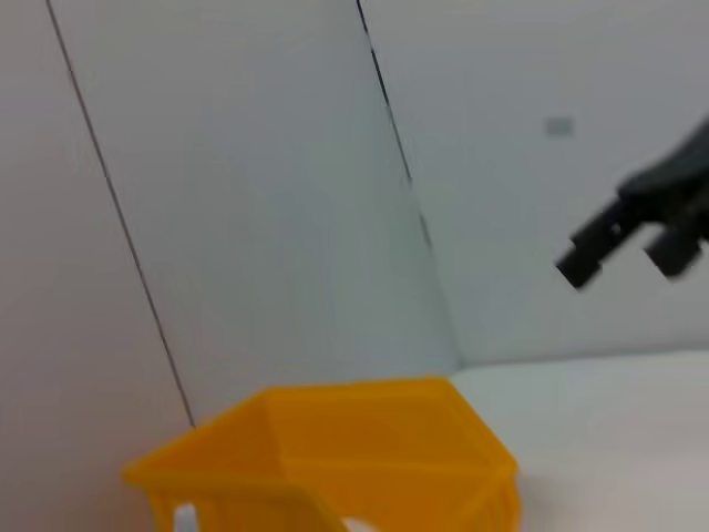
Tell me the distance between the camera and point column 353, row 68.
81.2 cm
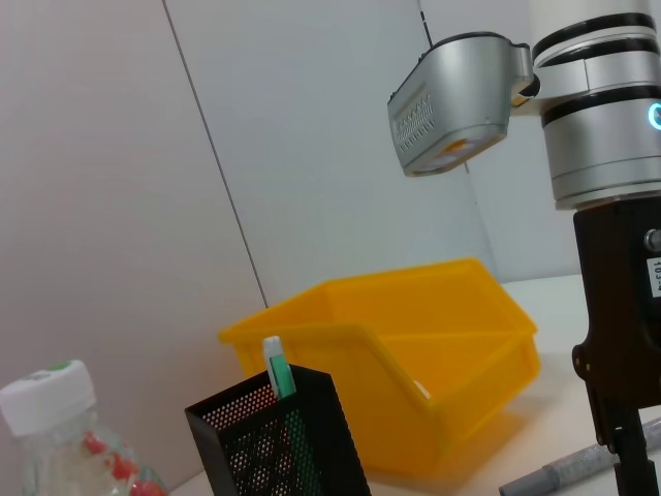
Tell me the distance between the camera and point column 365, row 33.
80.9 cm
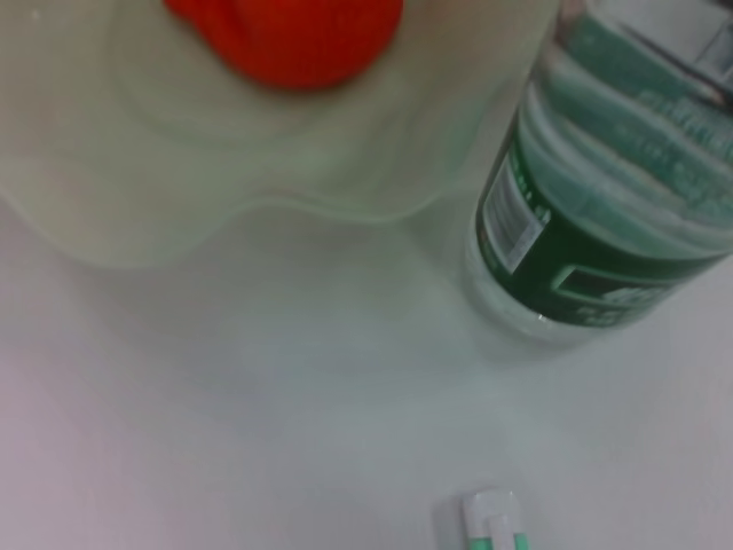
Tell me the distance between the camera and point column 237, row 472.
20.8 cm
